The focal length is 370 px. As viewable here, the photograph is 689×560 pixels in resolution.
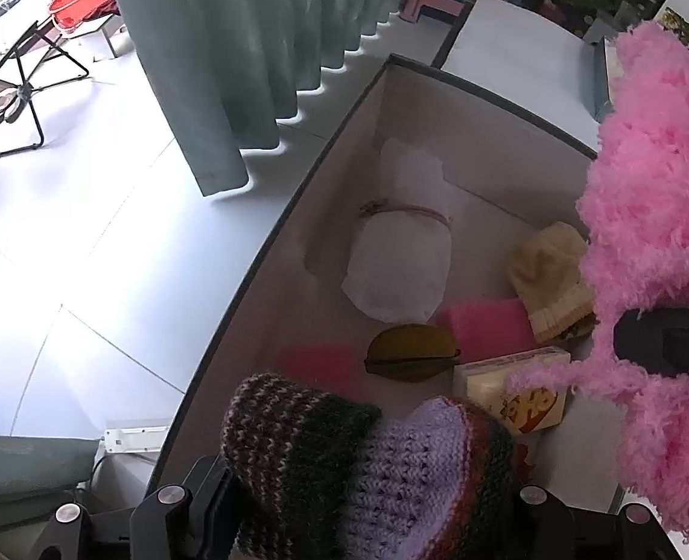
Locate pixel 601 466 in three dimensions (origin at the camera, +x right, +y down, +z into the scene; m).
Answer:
(0.135, 0.092, 0.141)

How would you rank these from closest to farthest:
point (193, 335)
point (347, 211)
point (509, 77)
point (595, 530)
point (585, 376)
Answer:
point (595, 530) < point (585, 376) < point (347, 211) < point (509, 77) < point (193, 335)

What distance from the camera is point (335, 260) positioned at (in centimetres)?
24.4

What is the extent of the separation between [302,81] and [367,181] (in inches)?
34.73

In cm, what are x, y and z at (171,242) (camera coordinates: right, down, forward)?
(-42.5, -10.0, 84.6)

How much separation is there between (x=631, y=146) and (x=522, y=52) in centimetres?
41.7

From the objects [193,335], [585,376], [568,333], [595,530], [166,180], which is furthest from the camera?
[166,180]

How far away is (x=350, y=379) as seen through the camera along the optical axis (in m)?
0.21

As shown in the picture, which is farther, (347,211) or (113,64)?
(113,64)

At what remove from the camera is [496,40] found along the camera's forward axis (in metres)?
0.37

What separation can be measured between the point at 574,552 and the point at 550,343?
190 millimetres

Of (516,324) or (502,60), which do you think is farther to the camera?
(502,60)

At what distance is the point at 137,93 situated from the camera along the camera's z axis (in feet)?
3.45

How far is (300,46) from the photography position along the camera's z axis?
0.82 metres

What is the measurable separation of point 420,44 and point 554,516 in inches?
57.33

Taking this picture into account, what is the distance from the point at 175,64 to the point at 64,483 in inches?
32.01

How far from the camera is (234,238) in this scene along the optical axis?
85.3 centimetres

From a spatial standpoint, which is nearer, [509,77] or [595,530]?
[595,530]

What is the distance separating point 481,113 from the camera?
0.21 m

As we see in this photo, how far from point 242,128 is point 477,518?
2.952ft

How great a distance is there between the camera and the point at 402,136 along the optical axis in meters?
0.25

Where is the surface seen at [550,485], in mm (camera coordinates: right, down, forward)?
(126, 121, 175)

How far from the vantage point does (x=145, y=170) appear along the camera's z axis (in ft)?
3.04
